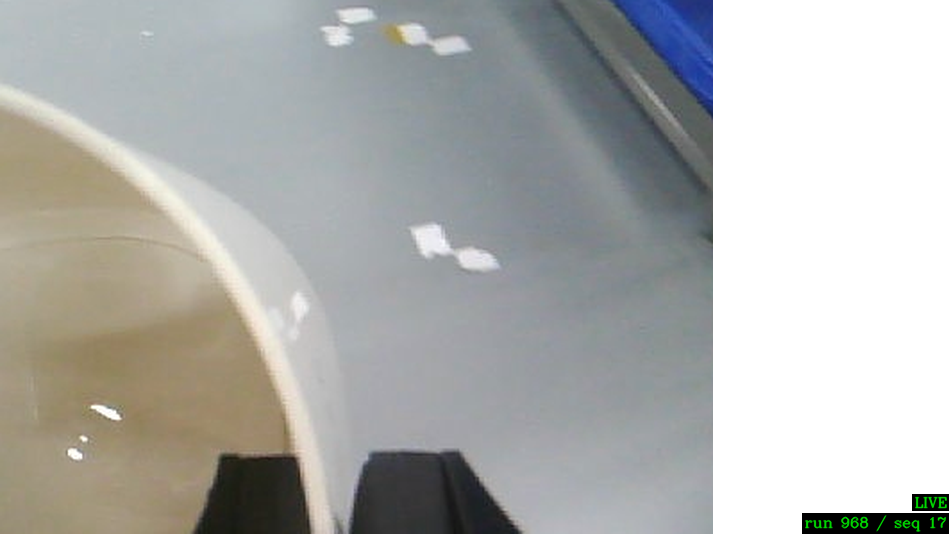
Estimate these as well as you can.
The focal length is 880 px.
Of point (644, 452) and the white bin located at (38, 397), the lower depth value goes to the white bin located at (38, 397).
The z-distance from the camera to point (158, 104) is 5.7 ft.
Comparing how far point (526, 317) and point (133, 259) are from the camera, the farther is point (526, 317).
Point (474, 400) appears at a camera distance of 4.1 ft.
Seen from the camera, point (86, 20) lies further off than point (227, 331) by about 5.6 ft.
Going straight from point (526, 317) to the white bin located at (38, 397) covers 3.8 ft.
